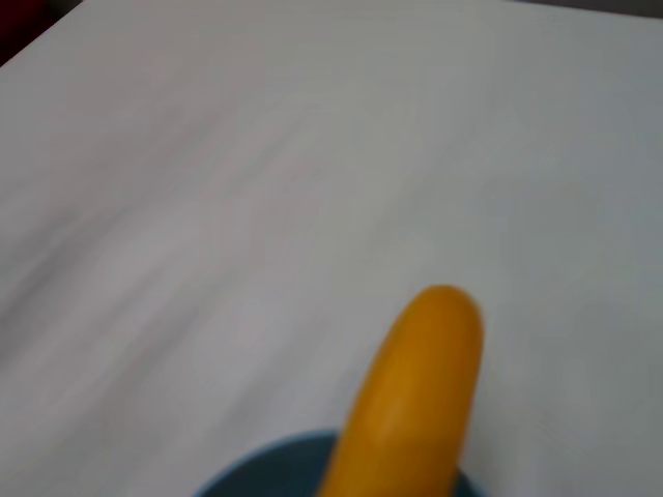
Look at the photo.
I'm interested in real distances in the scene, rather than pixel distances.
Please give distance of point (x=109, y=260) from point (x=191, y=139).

122 mm

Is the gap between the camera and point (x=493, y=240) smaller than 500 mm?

yes

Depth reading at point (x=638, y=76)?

408 mm

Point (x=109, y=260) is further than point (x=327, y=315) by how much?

82 mm

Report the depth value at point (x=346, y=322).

356 mm

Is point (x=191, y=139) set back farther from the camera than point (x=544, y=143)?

yes

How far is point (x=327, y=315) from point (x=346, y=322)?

13 mm

